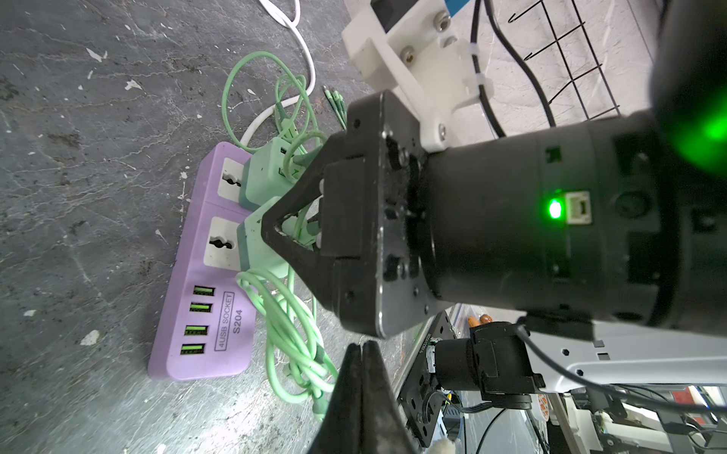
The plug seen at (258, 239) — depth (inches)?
around 6.3 inches
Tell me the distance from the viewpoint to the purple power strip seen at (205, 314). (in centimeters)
around 15.8 centimeters
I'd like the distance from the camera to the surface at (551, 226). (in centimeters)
around 6.4 centimeters
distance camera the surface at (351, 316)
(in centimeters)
around 6.6 centimeters
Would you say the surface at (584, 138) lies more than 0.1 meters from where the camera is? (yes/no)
no
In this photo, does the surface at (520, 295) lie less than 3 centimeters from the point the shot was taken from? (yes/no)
no
